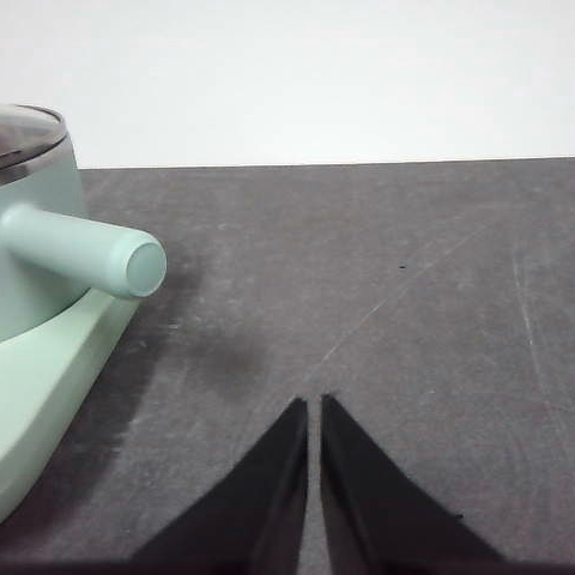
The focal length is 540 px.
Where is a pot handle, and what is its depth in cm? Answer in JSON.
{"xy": [119, 260], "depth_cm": 23.2}
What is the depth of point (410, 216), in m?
0.563
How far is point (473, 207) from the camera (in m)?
0.577
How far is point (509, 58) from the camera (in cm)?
65.6
